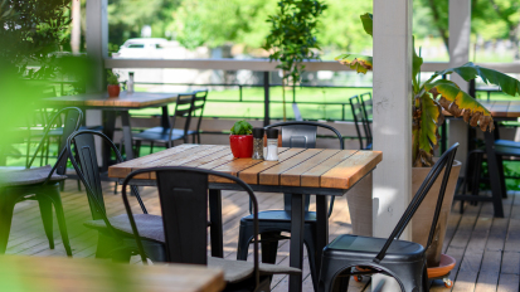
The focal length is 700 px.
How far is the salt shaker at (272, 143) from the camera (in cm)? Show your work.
Endpoints: (272, 127), (271, 160)
Actual span ≈ 13.5 cm
Apparent span = √((272 - 271)² + (160 - 127)²) = 33 px
Distance = focal length × actual span / apparent span = 700 × 13.5 / 33 = 286.4 cm
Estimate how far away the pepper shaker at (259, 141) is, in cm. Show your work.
Endpoints: (258, 127), (258, 159)
Actual span ≈ 13.1 cm
Apparent span = 159 - 127 = 32 px
Distance = focal length × actual span / apparent span = 700 × 13.1 / 32 = 286.6 cm
